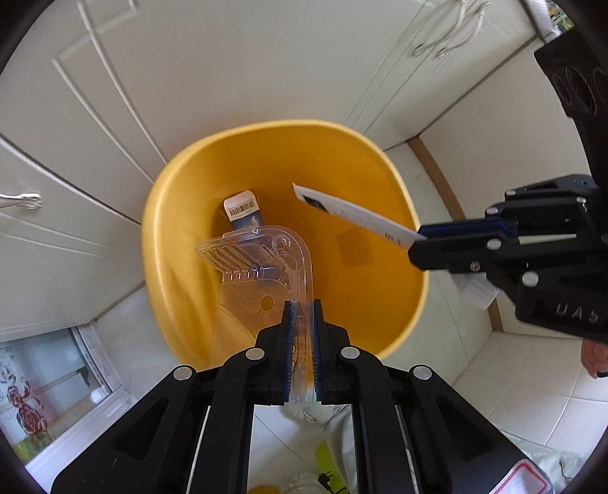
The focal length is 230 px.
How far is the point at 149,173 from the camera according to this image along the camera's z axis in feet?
0.63

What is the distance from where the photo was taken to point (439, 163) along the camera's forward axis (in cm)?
69.8

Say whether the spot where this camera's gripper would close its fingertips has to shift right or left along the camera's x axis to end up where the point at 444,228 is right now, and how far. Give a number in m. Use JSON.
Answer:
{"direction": "right", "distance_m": 0.079}

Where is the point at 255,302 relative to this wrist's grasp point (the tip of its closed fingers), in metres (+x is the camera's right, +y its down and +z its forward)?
(-0.028, -0.003, 0.005)

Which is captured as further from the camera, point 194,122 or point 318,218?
point 318,218

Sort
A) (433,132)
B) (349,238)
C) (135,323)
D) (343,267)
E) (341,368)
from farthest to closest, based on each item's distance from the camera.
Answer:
(433,132) > (135,323) > (343,267) > (349,238) > (341,368)

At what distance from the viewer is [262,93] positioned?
0.18m

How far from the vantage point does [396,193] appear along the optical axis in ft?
0.65

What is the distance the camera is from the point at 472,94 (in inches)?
16.74

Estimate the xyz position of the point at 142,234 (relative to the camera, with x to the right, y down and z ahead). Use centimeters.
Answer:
(-11.9, -1.1, 14.5)

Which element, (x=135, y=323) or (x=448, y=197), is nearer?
(x=135, y=323)

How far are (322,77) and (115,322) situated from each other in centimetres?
78.0

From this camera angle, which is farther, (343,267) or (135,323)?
(135,323)

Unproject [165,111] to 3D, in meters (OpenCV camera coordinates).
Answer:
(-0.105, -0.106, 0.133)

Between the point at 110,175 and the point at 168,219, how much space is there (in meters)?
0.08

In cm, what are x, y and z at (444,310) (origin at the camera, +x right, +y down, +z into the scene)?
(53.5, 22.9, 73.6)

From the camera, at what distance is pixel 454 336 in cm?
73.5

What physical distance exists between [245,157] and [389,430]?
21.9 centimetres

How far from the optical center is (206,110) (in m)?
0.16

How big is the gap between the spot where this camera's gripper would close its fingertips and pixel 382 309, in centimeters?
11.9

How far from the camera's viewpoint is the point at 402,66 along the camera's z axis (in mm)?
220

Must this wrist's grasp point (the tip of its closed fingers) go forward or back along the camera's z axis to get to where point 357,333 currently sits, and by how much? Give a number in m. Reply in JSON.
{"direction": "forward", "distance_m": 0.082}

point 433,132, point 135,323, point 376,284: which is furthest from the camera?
point 433,132

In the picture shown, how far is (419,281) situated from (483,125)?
0.65 meters

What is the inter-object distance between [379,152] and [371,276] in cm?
13.7

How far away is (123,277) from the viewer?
39.2cm

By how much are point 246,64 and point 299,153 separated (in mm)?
105
